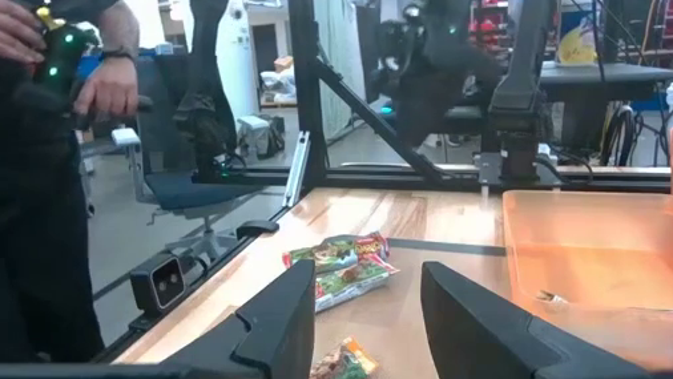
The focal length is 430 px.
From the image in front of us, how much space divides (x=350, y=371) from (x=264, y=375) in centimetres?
28.5

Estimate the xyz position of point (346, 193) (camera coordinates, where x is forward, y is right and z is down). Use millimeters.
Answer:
(773, 17, 8)

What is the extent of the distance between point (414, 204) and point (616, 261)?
0.971 ft

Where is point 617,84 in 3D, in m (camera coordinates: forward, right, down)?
(1.041, 0.671, -0.250)

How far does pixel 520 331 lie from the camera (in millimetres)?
68

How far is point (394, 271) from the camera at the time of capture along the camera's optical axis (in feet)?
1.512

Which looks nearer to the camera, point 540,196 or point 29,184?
point 540,196

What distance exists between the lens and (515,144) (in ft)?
2.293

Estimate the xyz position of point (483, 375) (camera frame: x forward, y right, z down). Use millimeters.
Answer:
(73, 25, 32)

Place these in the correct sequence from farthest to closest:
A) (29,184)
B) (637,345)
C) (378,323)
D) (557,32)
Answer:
(557,32)
(29,184)
(378,323)
(637,345)

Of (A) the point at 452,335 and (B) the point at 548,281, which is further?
(B) the point at 548,281

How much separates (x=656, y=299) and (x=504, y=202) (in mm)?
169

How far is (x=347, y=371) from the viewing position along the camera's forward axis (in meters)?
0.318

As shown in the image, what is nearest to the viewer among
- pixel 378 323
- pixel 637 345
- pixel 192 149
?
pixel 637 345

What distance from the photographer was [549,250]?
51.5 cm

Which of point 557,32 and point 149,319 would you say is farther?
point 557,32

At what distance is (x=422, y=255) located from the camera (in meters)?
0.524

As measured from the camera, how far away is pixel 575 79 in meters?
1.095

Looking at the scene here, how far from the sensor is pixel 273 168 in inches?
34.74

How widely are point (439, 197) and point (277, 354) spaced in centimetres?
68.5

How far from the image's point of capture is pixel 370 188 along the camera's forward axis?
31.28 inches

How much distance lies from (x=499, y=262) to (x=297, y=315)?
1.524 ft
